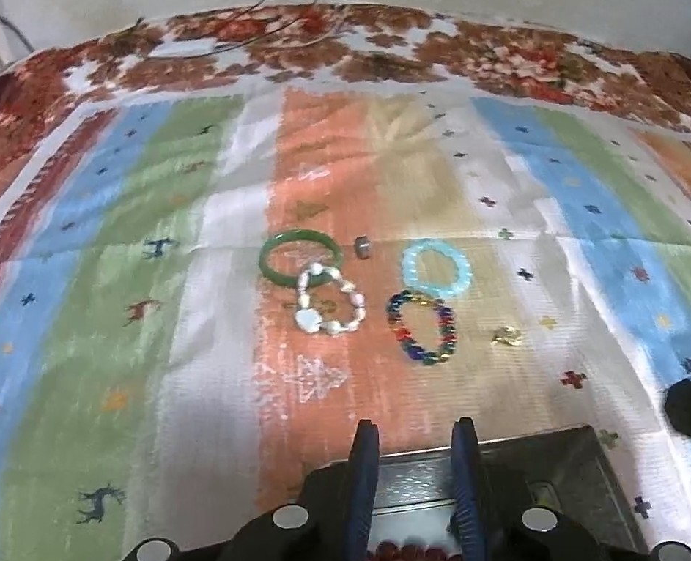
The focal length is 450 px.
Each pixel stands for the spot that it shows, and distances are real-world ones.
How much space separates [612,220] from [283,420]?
17.08 inches

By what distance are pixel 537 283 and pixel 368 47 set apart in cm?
69.4

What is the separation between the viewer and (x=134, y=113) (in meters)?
0.652

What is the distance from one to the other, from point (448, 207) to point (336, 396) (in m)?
0.254

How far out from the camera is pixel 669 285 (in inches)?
15.38

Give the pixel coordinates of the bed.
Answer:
[78, 296]

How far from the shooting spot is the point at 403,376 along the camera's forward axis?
30.6cm

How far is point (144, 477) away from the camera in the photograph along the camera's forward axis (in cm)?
23.6

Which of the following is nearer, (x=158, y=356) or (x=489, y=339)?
(x=158, y=356)

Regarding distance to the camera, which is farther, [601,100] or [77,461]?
[601,100]

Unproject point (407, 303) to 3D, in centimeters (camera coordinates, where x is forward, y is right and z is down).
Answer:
(35.8, 4.9, 1.8)

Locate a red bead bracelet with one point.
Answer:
(415, 556)

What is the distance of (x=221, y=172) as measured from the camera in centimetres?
50.5

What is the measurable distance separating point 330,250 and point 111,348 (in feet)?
0.681

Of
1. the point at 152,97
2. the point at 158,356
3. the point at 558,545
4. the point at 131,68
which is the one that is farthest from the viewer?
the point at 131,68

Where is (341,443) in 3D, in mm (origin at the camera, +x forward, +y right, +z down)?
(267, -4, 100)

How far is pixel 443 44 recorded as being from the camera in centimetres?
87.3

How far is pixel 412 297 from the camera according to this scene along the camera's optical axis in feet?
1.187

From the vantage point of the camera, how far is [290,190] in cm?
47.6
